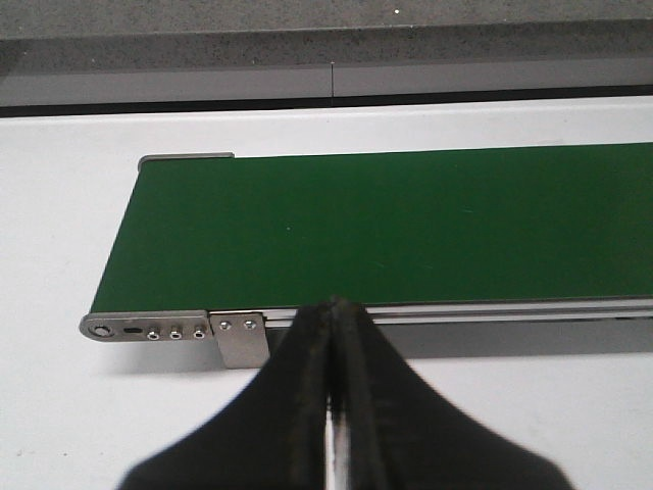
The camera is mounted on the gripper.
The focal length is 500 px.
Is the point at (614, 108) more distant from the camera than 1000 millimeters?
Nope

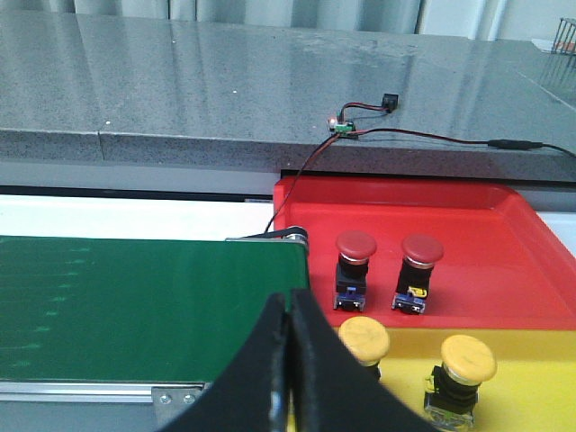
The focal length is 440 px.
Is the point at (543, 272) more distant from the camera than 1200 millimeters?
Nope

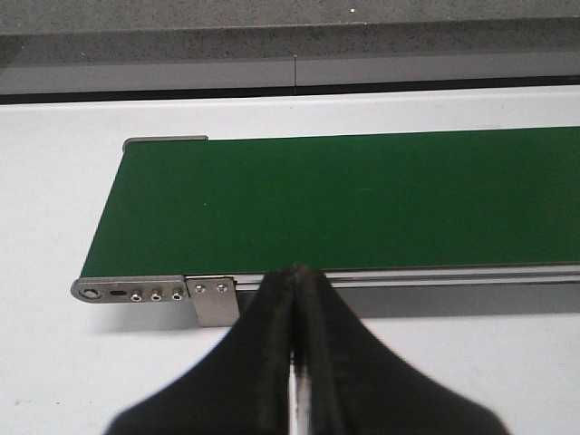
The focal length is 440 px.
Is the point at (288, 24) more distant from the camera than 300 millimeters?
Yep

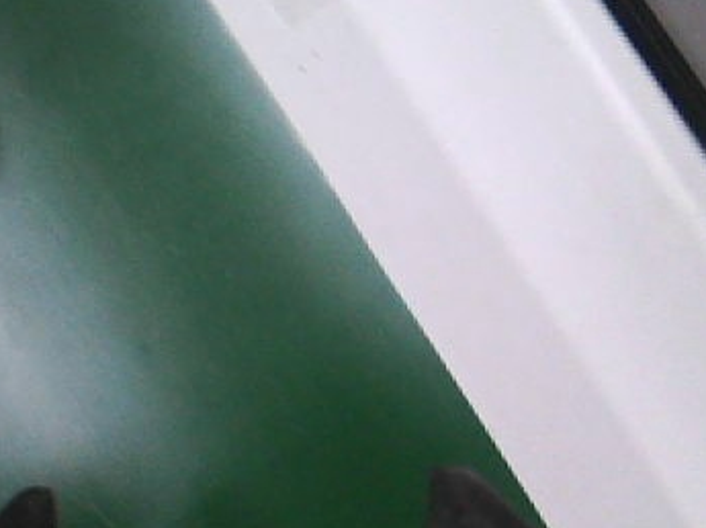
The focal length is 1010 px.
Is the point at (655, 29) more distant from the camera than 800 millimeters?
Nope

